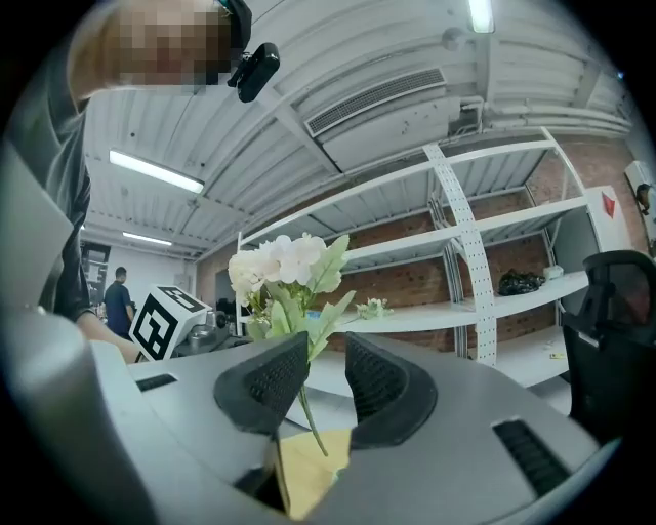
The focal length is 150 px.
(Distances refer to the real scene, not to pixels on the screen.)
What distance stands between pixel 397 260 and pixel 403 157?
42.65 inches

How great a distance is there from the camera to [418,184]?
91.7cm

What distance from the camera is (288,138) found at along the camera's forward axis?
1448 mm

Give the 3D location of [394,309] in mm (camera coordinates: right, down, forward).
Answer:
(564, 426, 1250)

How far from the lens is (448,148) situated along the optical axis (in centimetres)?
119.8

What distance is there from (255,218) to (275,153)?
3.752 feet

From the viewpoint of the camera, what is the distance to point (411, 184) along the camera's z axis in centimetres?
91.8

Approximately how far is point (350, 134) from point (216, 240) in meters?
4.258

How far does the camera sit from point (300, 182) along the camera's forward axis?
2.158 metres

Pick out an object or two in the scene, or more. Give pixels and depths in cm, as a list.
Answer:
- flowers (281, 266): 14.2 cm

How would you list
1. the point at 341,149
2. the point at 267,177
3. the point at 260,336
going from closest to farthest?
the point at 260,336, the point at 341,149, the point at 267,177

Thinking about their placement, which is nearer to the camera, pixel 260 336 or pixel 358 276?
pixel 260 336

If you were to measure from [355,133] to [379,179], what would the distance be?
711 millimetres

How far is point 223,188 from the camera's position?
2.006m

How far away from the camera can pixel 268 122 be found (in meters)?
1.211

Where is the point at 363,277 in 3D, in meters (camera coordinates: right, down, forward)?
(0.339, 0.171, 1.496)

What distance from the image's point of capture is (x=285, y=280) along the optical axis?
0.138 m

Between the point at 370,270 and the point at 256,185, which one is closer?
the point at 370,270
